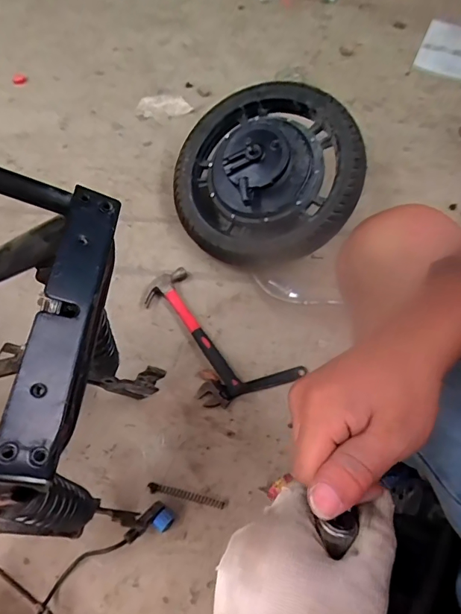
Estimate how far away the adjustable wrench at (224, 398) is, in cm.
76.8
